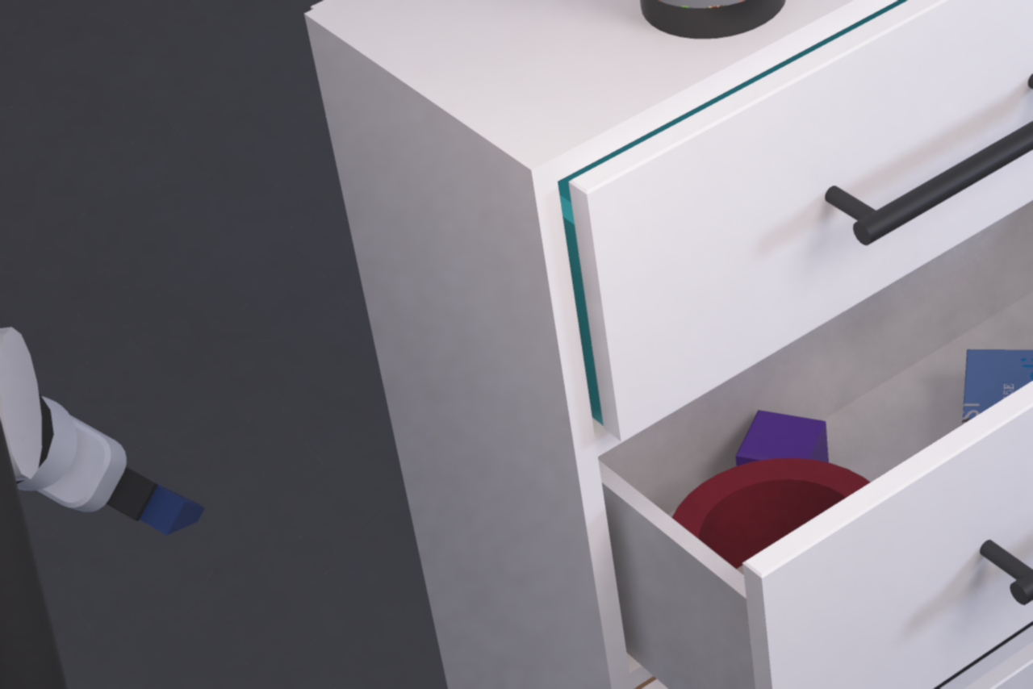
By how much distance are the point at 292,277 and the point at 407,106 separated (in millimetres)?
908

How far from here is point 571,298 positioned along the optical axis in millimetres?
1023

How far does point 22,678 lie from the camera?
110.1 cm

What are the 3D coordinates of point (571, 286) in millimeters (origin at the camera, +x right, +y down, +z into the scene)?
(22, -23, 1020)

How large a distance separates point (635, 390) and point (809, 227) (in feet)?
0.338

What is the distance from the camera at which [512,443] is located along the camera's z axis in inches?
44.13

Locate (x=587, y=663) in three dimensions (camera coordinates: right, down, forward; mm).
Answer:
(33, 148, 1168)

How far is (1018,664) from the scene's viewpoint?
4.420 ft

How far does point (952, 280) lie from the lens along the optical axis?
128.7 centimetres

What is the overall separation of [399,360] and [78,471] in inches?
8.97

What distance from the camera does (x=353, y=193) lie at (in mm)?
1140

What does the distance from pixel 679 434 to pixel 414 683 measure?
438 millimetres

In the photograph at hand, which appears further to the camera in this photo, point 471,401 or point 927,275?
point 927,275

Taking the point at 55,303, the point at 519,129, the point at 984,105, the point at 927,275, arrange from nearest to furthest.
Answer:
the point at 519,129
the point at 984,105
the point at 927,275
the point at 55,303

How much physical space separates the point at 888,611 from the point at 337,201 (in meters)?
1.010

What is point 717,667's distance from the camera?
3.592ft

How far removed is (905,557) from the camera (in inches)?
42.04

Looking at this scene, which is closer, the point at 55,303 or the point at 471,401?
the point at 471,401

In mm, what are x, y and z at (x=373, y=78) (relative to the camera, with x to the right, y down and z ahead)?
(-60, -112, 1062)

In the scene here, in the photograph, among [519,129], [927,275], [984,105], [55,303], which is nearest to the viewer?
[519,129]

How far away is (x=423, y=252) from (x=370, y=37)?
0.325 ft

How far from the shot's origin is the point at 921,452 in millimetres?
1058
